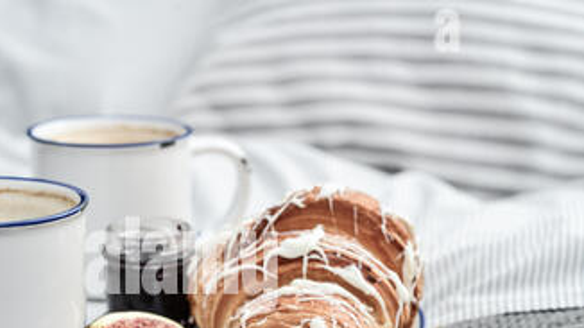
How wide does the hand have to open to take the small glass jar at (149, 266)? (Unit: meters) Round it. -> 0.04 meters
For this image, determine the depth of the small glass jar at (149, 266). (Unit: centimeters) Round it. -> 68 centimeters
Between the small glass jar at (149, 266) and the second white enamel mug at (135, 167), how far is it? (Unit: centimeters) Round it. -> 7 centimeters
